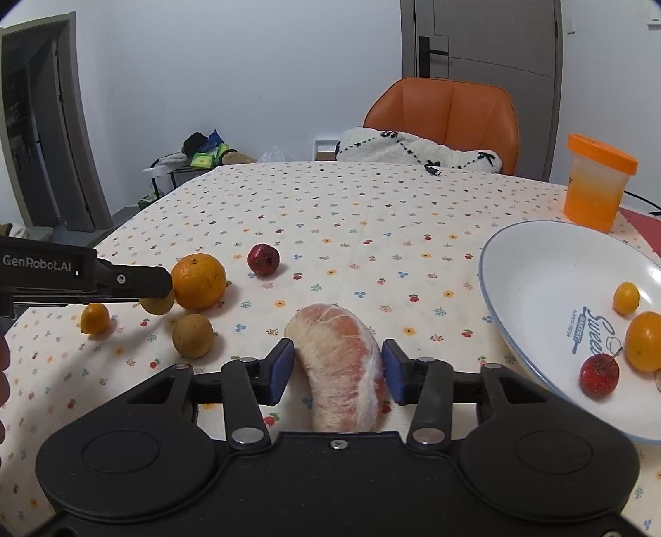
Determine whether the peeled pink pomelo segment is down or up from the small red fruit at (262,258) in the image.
down

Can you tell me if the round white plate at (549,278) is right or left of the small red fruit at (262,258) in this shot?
right

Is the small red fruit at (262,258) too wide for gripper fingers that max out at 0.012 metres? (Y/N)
Y

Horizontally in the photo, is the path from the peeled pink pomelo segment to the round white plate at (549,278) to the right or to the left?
right

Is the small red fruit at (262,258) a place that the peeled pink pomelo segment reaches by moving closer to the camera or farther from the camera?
farther

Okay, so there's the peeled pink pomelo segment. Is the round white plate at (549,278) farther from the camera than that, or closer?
farther

